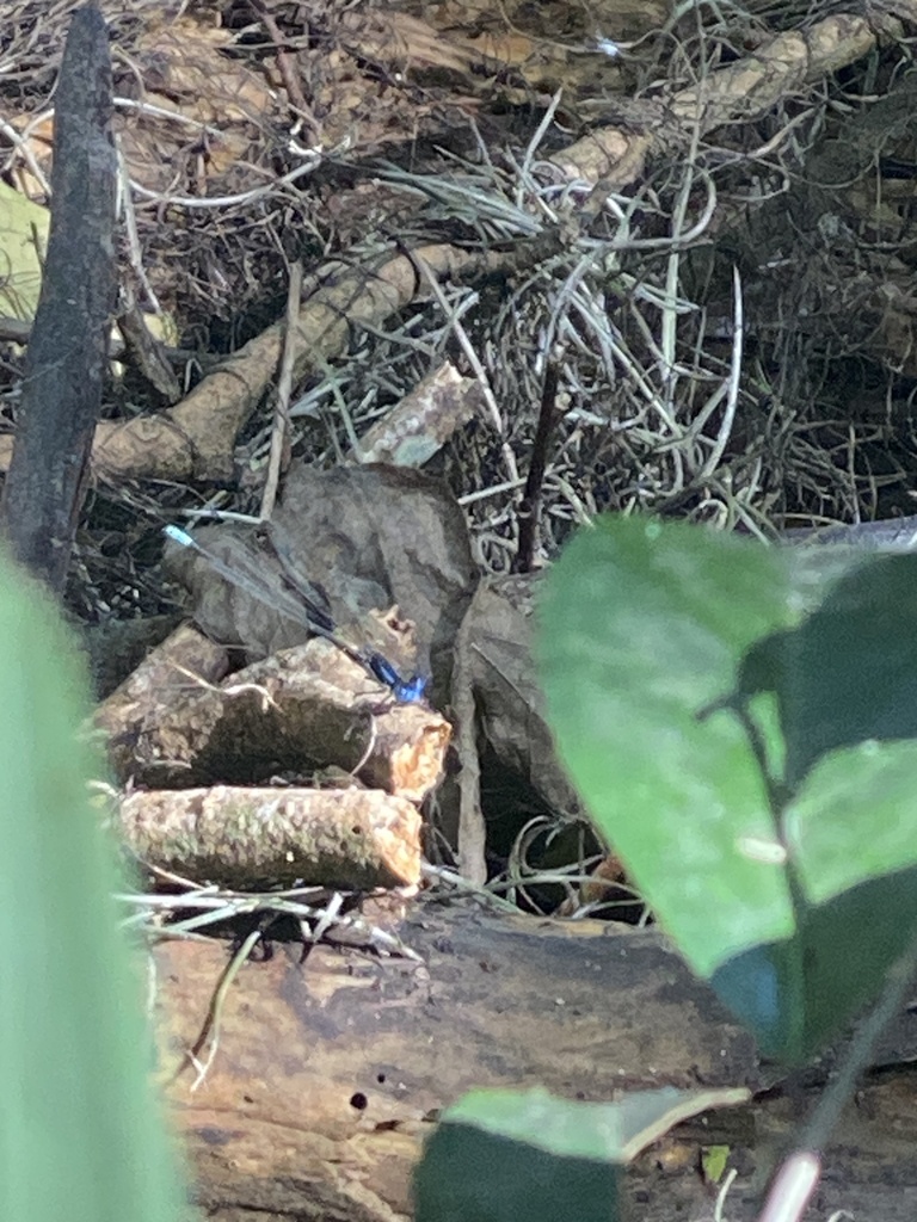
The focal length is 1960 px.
What's the camera's distance to the green leaf located at column 659, row 728? Reply in plain English.
The green leaf located at column 659, row 728 appears at a camera distance of 23.6 cm.

Say which is more distant from the camera: point column 751, row 915 or point column 42, row 671. Reply in plain English.
Checking point column 751, row 915 against point column 42, row 671, the farther from the camera turns out to be point column 751, row 915.

How far back from the lens is point column 10, row 993? Reply in plain English.
The camera is separated from point column 10, row 993 by 20.4 cm.

